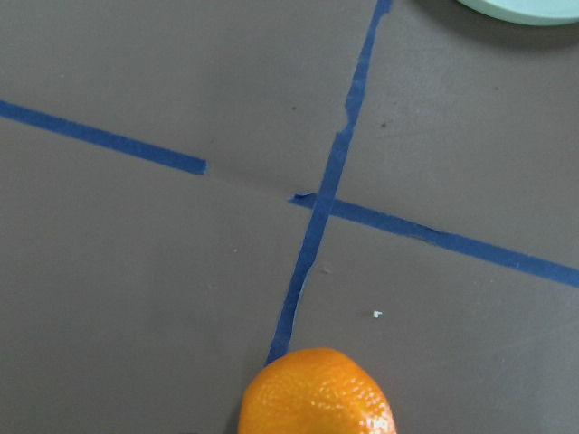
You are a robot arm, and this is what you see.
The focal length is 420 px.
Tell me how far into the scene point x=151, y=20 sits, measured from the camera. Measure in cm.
26.4 centimeters.

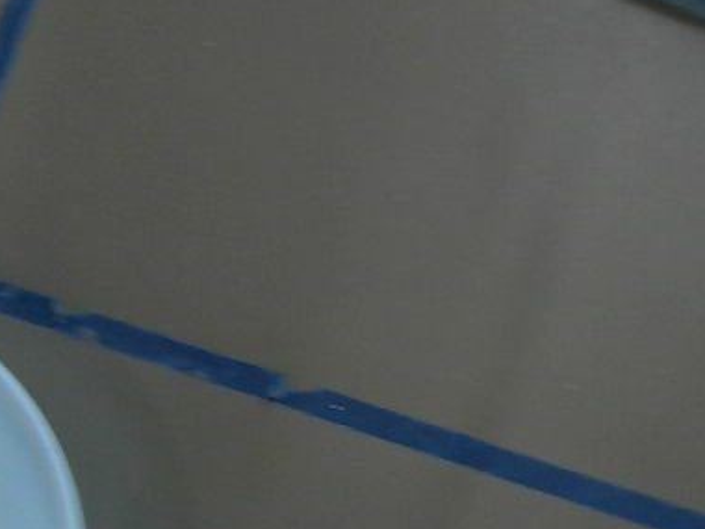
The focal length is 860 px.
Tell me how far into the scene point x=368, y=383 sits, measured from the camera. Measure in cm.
28.6 centimeters.

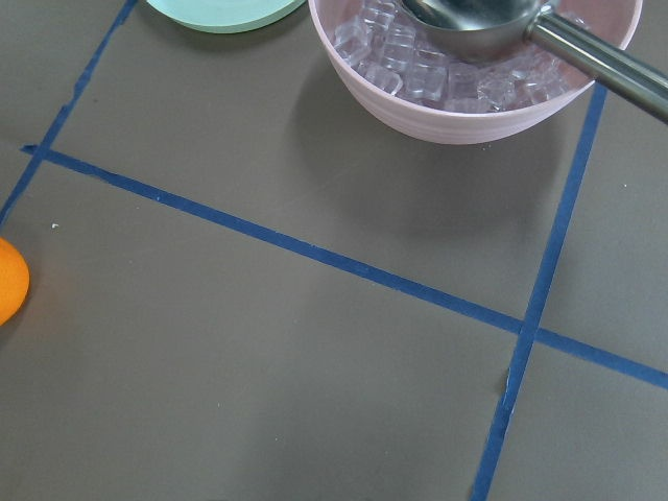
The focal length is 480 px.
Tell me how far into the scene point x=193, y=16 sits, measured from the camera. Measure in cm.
40.9 centimeters.

